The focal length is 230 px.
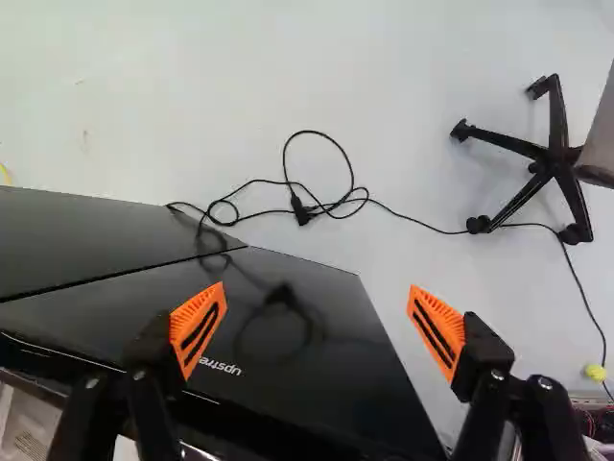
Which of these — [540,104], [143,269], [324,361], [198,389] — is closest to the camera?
[198,389]

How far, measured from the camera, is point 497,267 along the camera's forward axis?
0.936 m

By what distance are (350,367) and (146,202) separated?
1.133m

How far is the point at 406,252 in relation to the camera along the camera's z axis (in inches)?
37.58

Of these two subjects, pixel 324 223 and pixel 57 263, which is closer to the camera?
pixel 57 263

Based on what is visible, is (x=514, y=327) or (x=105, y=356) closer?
(x=105, y=356)

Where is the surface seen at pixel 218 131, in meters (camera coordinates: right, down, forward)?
(-0.420, -0.470, 0.978)

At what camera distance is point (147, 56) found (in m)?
0.981

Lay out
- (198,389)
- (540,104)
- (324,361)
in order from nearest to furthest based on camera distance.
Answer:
(198,389), (324,361), (540,104)

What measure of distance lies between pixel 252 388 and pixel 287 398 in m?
0.032

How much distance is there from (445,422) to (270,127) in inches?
57.73

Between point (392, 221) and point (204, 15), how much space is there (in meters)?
1.195

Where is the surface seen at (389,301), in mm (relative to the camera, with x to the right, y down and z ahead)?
(308, 255, 968)

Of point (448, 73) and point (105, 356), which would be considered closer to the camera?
point (105, 356)

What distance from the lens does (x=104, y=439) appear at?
3.56 inches

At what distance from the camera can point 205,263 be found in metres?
0.549

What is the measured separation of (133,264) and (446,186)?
1.041 m

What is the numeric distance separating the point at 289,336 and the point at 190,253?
409 mm

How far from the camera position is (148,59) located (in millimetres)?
982

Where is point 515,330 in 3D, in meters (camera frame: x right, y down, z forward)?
(0.833, 0.377, 0.942)

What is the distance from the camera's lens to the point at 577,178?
29.56 inches

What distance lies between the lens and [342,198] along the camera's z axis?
37.76 inches

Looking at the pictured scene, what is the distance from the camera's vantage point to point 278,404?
0.195 m
